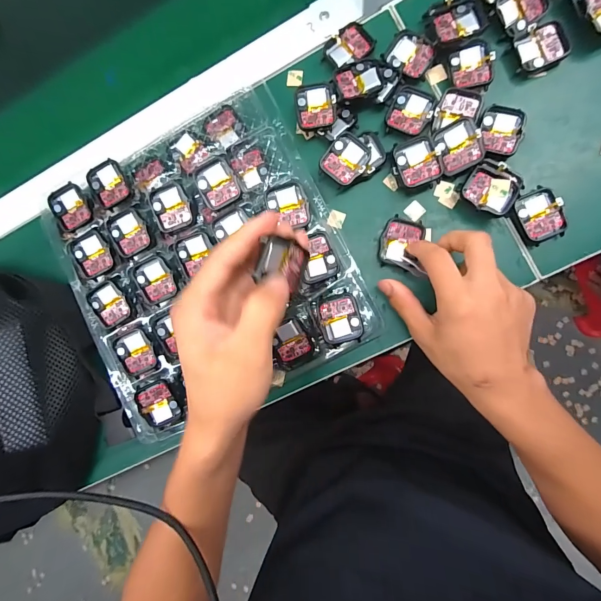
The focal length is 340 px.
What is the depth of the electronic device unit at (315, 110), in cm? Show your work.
Edge pixels: (314, 84), (314, 131)
Actual span ≈ 4.4 cm
Span in pixels = 131 - 84 = 47 px
Depth = focal length · actual span / span in pixels = 340 · 4.4 / 47 = 31.8 cm
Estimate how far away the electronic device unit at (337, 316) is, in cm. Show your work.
Edge pixels: (332, 295), (346, 342)
Actual span ≈ 4.5 cm
Span in pixels = √((346 - 332)² + (342 - 295)²) = 49 px
Depth = focal length · actual span / span in pixels = 340 · 4.5 / 49 = 31.2 cm
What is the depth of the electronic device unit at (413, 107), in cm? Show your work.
Edge pixels: (419, 90), (402, 133)
Actual span ≈ 4.4 cm
Span in pixels = √((419 - 402)² + (133 - 90)²) = 46 px
Depth = focal length · actual span / span in pixels = 340 · 4.4 / 46 = 32.5 cm
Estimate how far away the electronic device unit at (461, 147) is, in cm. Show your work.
Edge pixels: (450, 124), (466, 170)
Actual span ≈ 4.3 cm
Span in pixels = √((466 - 450)² + (170 - 124)²) = 49 px
Depth = focal length · actual span / span in pixels = 340 · 4.3 / 49 = 29.8 cm
